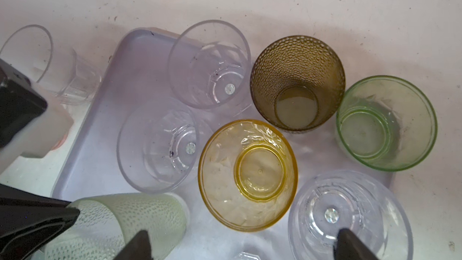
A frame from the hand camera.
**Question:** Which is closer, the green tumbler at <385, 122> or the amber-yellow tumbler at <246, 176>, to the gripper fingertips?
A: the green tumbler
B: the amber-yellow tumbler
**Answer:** B

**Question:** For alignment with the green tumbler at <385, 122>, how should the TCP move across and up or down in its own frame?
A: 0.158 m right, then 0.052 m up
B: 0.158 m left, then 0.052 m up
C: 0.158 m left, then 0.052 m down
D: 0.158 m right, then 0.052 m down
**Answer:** D

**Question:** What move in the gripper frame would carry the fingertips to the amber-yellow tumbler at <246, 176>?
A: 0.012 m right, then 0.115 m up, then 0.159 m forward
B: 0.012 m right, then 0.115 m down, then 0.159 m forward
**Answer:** B

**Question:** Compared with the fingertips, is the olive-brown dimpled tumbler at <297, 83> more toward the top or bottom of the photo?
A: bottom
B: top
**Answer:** B

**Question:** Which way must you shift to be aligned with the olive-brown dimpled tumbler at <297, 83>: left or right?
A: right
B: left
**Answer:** A

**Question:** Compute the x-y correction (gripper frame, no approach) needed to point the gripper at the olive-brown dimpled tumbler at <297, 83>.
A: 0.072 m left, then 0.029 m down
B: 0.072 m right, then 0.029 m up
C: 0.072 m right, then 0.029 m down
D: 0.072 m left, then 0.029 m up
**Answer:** C

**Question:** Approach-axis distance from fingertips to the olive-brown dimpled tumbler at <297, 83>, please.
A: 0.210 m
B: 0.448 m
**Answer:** A

